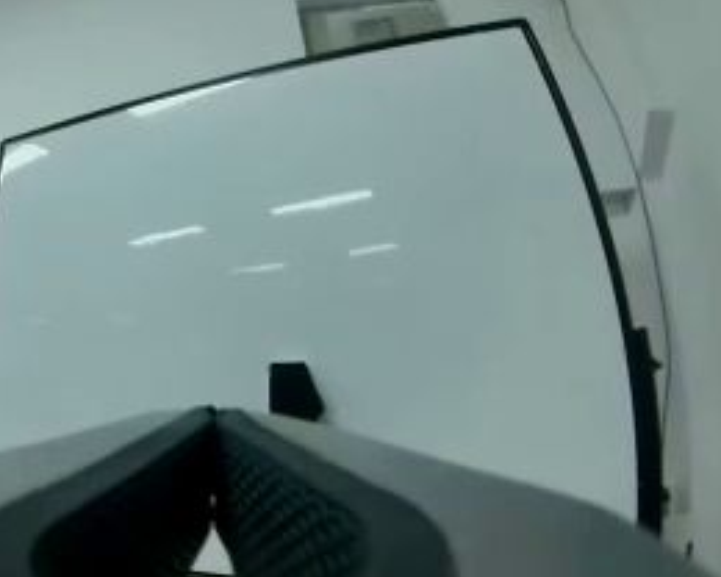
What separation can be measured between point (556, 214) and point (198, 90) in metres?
0.688

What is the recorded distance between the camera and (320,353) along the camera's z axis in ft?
2.114

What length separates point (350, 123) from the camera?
2.316ft

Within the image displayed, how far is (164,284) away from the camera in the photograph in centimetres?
66.1

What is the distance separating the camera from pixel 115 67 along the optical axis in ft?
3.255

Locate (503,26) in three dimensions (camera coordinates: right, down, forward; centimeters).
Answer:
(30.8, -48.5, 73.8)

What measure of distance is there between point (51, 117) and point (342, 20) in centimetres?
98.2

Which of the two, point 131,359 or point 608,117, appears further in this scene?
point 608,117

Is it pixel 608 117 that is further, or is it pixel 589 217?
pixel 608 117

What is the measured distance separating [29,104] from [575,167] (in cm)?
143.2

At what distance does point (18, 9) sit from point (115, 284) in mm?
1346

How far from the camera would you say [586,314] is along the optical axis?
65.2 centimetres

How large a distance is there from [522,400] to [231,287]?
47.0 cm

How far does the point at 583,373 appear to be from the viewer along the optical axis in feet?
2.099

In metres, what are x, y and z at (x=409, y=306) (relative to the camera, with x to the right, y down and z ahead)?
(0.072, 0.027, 0.656)

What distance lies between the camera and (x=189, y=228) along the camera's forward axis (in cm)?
67.7

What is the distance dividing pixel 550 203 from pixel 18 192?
3.444ft

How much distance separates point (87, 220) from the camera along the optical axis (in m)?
0.680

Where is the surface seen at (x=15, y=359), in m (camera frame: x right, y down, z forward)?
(-0.645, 0.173, 0.639)

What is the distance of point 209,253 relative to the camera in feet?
2.198

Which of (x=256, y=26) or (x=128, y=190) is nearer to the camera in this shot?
(x=128, y=190)
